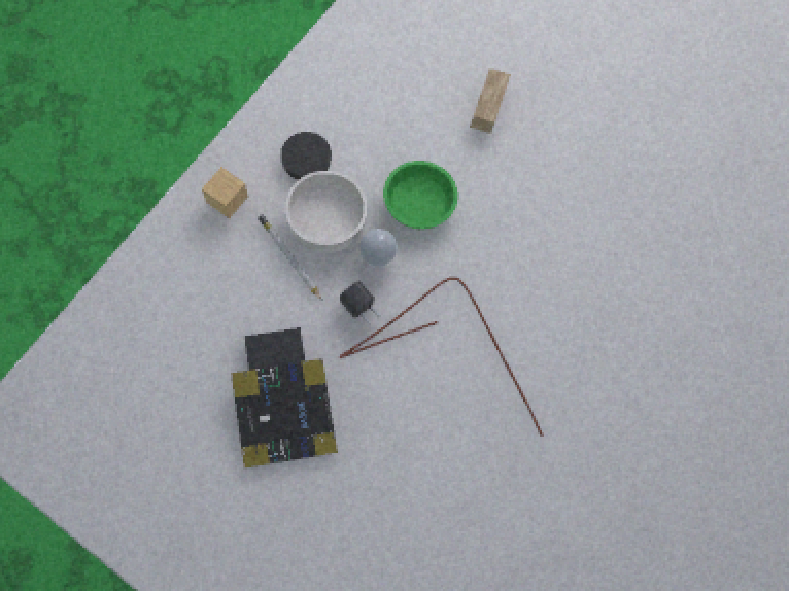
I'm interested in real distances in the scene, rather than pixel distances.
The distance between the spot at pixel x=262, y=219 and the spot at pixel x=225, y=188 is 2 in.
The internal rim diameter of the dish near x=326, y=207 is 3 in.
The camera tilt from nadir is 19°.
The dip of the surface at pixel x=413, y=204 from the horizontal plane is 0°.
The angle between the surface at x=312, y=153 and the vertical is 90°.
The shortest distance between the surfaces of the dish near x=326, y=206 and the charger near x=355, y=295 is 2 in.
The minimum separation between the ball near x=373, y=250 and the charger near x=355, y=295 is 1 in.
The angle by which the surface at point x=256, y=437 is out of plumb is 80°.
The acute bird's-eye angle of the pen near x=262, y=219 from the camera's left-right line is 53°.
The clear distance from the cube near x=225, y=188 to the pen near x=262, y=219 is 1 in.
